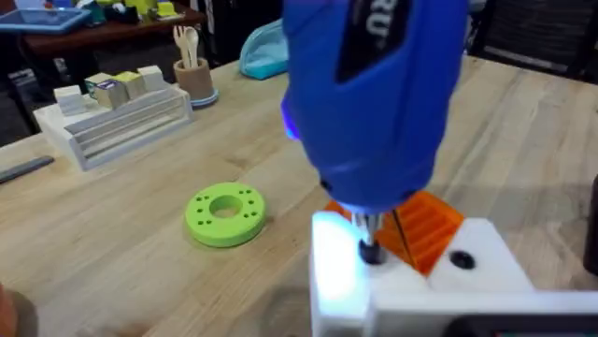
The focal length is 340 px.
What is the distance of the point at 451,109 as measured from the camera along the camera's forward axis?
0.63 m

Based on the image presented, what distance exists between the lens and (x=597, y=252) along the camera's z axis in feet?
1.17

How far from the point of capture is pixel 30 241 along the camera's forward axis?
362 millimetres

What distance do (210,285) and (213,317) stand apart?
0.109 feet

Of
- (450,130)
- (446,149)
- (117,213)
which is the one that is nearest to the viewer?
(117,213)

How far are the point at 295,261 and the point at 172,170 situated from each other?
0.22m

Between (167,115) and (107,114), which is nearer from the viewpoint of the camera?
(107,114)

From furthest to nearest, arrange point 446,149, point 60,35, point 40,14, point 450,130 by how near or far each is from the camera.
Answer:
point 40,14
point 60,35
point 450,130
point 446,149

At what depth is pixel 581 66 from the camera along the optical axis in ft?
4.56

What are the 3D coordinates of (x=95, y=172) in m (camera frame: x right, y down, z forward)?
(-0.270, 0.001, 0.457)

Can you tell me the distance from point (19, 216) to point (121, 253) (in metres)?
0.15

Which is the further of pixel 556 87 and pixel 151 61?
pixel 151 61

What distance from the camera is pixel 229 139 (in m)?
0.53

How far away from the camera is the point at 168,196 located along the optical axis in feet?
1.39

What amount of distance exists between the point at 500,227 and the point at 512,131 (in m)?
0.25

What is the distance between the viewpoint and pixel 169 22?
1.40m

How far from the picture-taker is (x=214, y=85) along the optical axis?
682 mm

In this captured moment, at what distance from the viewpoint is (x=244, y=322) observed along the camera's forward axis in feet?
0.98

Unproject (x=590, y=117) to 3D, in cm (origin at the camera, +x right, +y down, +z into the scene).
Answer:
(53.3, -9.8, 61.5)

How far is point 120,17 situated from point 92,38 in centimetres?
16.3

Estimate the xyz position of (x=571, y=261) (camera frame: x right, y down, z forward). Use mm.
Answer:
(291, 95, 360)

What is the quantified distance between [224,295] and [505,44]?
5.700ft
